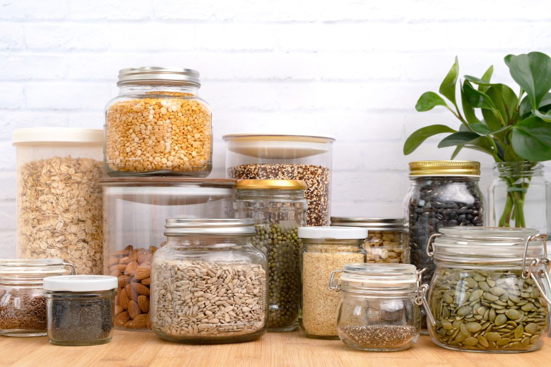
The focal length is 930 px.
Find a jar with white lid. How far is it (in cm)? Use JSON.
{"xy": [60, 196], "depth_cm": 100.1}
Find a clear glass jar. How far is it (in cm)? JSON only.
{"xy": [149, 230], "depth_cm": 97.9}
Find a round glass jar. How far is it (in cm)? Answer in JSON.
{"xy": [276, 241], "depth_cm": 96.9}
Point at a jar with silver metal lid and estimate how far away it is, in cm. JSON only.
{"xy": [209, 283], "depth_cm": 87.6}
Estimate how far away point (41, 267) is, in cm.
93.0
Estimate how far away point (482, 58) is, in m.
1.145
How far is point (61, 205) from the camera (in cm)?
99.9
